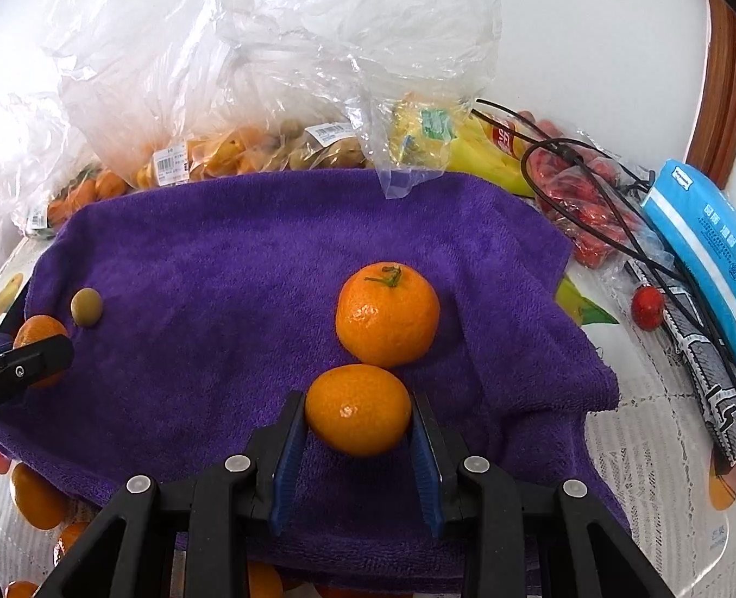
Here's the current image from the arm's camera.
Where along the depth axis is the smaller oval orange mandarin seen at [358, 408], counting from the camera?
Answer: The smaller oval orange mandarin seen at [358, 408] appears at a camera distance of 3.9 inches.
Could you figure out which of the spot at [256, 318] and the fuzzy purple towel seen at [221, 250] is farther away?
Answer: Comparing how far the spot at [256, 318] and the fuzzy purple towel seen at [221, 250] are from the camera, the farther is the fuzzy purple towel seen at [221, 250].
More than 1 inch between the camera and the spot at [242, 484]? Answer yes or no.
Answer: Yes
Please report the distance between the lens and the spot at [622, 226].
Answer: The range from the camera to the spot at [622, 226] is 6.9 inches.
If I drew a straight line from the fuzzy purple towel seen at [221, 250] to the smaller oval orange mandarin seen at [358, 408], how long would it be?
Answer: From the fuzzy purple towel seen at [221, 250] to the smaller oval orange mandarin seen at [358, 408] it is 6.2 inches.
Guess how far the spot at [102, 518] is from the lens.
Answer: The camera sees the spot at [102, 518] at a depth of 1.7 inches.
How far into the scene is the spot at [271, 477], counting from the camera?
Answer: In camera coordinates, the spot at [271, 477] has a depth of 2.7 inches.
